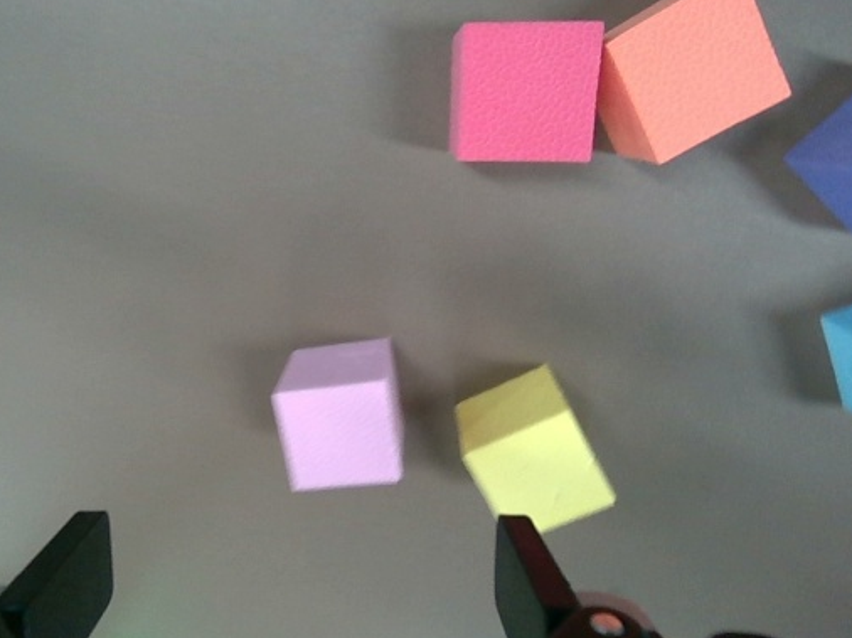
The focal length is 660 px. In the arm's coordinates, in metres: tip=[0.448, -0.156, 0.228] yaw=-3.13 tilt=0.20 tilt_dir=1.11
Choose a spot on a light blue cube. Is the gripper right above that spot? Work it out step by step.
Light blue cube: pixel (849, 329)
Going straight down, the gripper lands at: (362, 301)
Gap right in the picture ≈ 0.262 m
Gap up in the picture ≈ -0.006 m
Picture right, in the arm's axes = (cos(yaw), sin(yaw)) = (cos(-3.13), sin(-3.13)) = (-1.000, -0.012)
Picture up, in the arm's axes = (-sin(yaw), cos(yaw)) = (0.012, -1.000)
Move = gap right × picture right + gap up × picture up = 0.262 × (-1.000, -0.012) + (-0.006) × (0.012, -1.000) = (-0.262, 0.003) m
Goal = tip + move = (0.448, -0.156) + (-0.262, 0.003) = (0.186, -0.153) m
Length of the move = √((-0.262)² + 0.003²) = 0.262 m
Lined up (within 0.02 m)? 0.262 ≥ 0.02, so no
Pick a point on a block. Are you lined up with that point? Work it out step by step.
Block: pixel (692, 68)
Going straight down, the gripper lands at: (362, 301)
Gap right in the picture ≈ 0.149 m
Gap up in the picture ≈ 0.124 m
Picture right, in the arm's axes = (cos(yaw), sin(yaw)) = (cos(-3.13), sin(-3.13)) = (-1.000, -0.012)
Picture up, in the arm's axes = (-sin(yaw), cos(yaw)) = (0.012, -1.000)
Move = gap right × picture right + gap up × picture up = 0.149 × (-1.000, -0.012) + 0.124 × (0.012, -1.000) = (-0.148, -0.126) m
Goal = tip + move = (0.448, -0.156) + (-0.148, -0.126) = (0.300, -0.282) m
Length of the move = √((-0.148)² + (-0.126)²) = 0.194 m
Lined up (within 0.02 m)? 0.194 ≥ 0.02, so no
